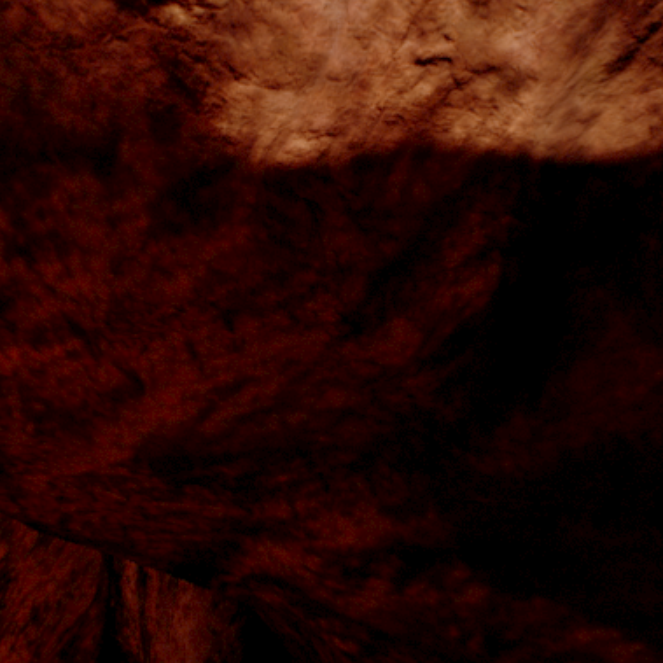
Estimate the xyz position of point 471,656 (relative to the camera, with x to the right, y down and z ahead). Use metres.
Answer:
(0.52, 1.24, 2.15)

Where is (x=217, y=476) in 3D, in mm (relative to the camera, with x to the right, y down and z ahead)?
(-427, 539, 2043)

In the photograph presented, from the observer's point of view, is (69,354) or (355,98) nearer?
(355,98)

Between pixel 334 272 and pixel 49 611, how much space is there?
746 cm

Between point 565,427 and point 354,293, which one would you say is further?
point 565,427

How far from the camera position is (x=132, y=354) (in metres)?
1.60

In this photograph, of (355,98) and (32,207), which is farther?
(32,207)

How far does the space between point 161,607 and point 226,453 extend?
5598 millimetres

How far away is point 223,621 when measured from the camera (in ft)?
20.6

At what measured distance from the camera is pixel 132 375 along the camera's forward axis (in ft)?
5.51

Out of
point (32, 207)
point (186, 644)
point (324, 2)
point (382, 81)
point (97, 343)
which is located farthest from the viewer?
point (186, 644)

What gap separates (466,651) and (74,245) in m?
1.99

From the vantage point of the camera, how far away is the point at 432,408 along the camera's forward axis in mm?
1782

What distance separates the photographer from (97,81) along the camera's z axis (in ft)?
3.56

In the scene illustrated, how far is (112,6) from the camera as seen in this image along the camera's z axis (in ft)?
3.32

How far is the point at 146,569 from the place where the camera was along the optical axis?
6.67 metres

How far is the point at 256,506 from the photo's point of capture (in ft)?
7.11

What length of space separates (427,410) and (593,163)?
83 centimetres

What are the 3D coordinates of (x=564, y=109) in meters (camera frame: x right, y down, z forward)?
(0.50, -0.49, 1.27)

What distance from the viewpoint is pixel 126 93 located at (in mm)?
1087

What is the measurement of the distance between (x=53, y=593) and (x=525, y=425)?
23.9 feet

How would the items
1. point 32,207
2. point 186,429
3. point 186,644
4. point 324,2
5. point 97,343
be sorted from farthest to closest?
point 186,644
point 186,429
point 97,343
point 32,207
point 324,2

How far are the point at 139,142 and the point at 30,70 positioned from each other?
254mm
